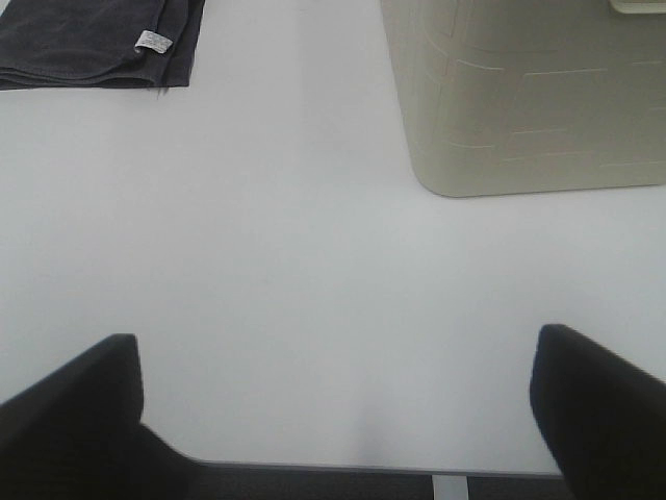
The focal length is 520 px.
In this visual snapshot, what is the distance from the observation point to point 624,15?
25.1cm

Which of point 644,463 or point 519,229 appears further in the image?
point 519,229

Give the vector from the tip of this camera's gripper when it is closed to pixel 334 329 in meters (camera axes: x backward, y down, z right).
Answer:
(-0.229, 0.034, 0.001)

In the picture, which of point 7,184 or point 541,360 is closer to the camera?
point 541,360

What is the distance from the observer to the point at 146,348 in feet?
1.13

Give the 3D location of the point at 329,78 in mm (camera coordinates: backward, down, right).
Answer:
(-479, -141, -4)

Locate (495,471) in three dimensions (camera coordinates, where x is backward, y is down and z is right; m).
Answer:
(-0.303, 0.138, 0.094)

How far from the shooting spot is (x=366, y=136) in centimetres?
44.0

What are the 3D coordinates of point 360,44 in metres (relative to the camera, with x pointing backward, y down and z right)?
(-0.503, -0.181, 0.026)

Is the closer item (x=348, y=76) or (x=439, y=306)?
(x=439, y=306)

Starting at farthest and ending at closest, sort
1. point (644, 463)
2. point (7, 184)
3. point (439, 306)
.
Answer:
1. point (7, 184)
2. point (439, 306)
3. point (644, 463)

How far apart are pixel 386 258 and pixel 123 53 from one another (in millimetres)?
304

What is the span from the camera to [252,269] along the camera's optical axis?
37.5 centimetres

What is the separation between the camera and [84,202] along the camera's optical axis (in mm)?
409

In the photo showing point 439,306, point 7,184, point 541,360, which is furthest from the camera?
point 7,184

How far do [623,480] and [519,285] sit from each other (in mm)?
288

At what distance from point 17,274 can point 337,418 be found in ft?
0.82

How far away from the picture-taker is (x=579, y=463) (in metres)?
0.10

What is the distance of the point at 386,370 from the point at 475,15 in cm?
21.2

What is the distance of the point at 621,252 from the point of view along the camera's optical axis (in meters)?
0.38

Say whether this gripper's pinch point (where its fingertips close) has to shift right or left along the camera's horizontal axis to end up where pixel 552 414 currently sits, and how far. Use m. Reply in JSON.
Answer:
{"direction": "right", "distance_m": 0.046}

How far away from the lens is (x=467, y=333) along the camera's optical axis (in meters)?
0.35

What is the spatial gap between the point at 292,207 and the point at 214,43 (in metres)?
0.21

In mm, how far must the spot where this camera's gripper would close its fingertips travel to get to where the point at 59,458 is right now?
57

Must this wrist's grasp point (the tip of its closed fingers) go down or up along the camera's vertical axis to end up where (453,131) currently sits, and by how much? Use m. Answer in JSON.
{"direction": "up", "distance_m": 0.095}

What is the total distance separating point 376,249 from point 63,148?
0.28 meters

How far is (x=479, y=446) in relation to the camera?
12.20 inches
